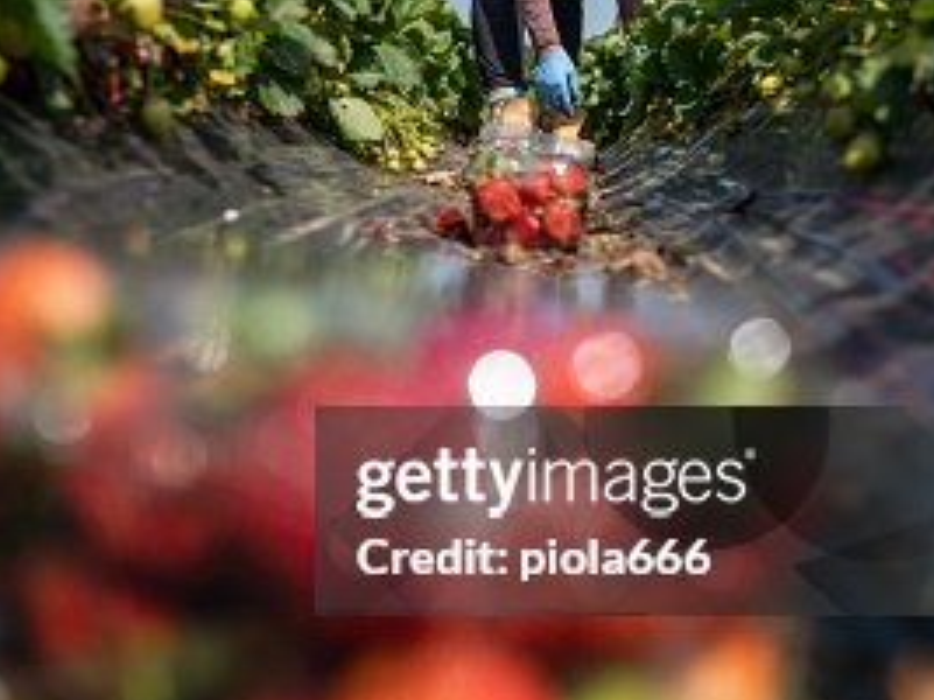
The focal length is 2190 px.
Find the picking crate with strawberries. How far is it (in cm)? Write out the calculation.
Position in the image: (526, 187)
Endpoints: (477, 243), (571, 134)
Span in pixels = sqrt((571 - 477)**2 + (243 - 134)**2) = 144 px
Physical span ~ 24.7 cm
Distance = focal length * physical span / span in pixels = 2190 * 24.7 / 144 = 375.6 cm
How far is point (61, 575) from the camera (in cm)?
223.3
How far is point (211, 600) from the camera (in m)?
2.22
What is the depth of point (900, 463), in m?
2.47
